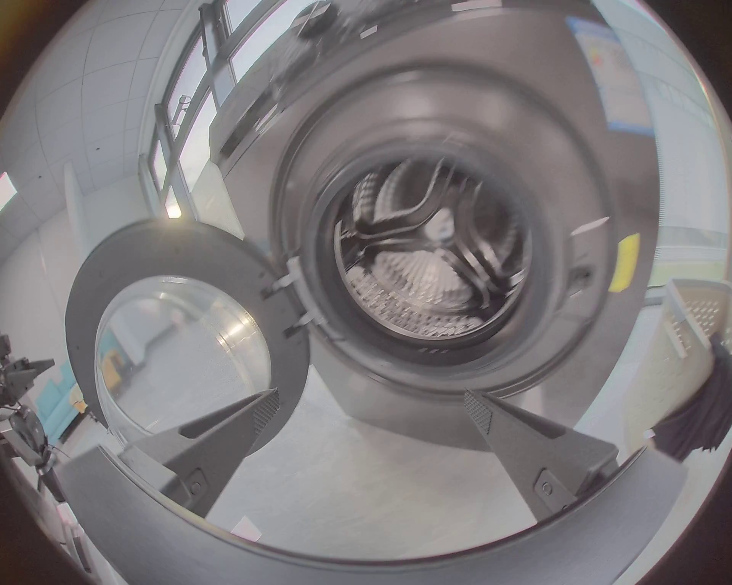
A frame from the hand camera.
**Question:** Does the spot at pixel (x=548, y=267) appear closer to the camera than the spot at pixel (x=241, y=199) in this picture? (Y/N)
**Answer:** Y

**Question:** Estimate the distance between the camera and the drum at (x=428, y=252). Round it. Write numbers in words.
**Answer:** fifty centimetres

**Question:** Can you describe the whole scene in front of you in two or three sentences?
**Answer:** I see a grey front-loading washing machine in a bright room, with its round glass door swung to the left and a metal drum inside. My two gripper jaws reach in from the bottom of the view. On the right there is a light-coloured basket with dark fabric hanging by it, and windows are visible at the upper left.

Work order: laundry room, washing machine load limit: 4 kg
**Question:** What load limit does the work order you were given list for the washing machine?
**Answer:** The work order lists a load limit of 4 kg.

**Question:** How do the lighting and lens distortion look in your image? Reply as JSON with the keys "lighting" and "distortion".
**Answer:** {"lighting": "bright", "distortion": "strong fisheye"}

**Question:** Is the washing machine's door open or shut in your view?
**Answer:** The washing machine's door is open.

